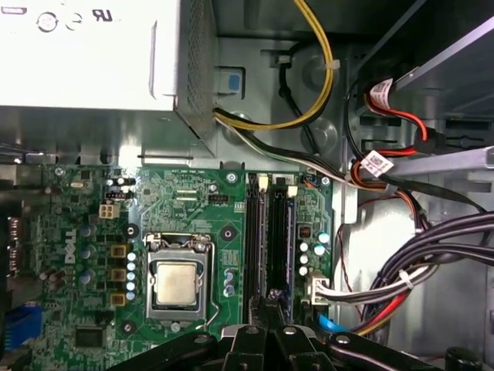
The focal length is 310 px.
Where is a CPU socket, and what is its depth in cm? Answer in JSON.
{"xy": [179, 274], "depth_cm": 23.1}
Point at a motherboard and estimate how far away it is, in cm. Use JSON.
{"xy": [137, 258], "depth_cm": 23.4}
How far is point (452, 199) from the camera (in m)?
0.17
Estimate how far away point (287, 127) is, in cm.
20.8
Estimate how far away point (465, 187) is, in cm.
25.3
